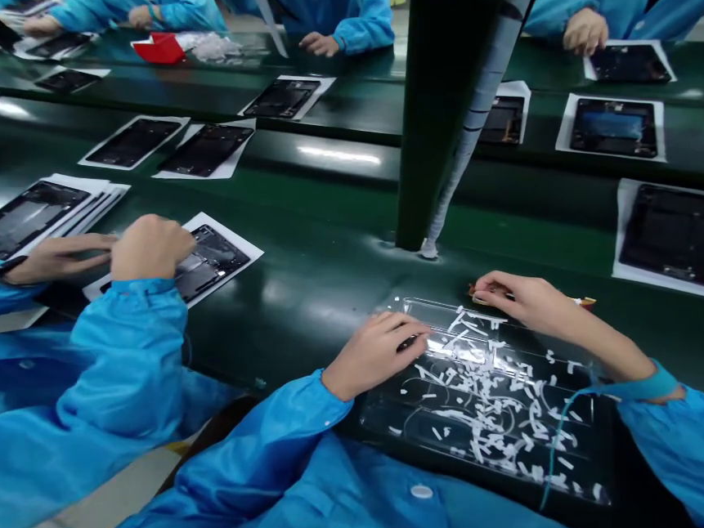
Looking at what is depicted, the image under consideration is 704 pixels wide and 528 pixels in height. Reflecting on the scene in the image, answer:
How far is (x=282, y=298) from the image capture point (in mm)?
450

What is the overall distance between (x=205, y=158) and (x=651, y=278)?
0.97m

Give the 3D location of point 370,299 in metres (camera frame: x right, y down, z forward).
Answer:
(0.031, 0.076, 0.413)

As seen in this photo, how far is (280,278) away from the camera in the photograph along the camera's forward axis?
18.64 inches

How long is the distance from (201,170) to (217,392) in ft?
2.21

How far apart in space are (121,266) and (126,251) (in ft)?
0.09

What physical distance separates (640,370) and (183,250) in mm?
544

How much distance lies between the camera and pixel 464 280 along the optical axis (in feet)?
1.34

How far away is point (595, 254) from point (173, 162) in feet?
3.16

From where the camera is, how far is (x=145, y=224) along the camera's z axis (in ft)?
1.11

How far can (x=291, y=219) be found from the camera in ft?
1.64

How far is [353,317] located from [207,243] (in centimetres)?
35.0

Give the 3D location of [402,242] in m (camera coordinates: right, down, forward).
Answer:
(0.084, -0.047, 0.418)

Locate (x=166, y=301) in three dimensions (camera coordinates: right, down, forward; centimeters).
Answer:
(-22.5, 6.1, 32.2)

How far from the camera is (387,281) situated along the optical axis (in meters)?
0.42

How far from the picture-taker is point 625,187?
17.89 inches

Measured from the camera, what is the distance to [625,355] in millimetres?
231

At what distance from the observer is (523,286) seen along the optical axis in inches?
11.60
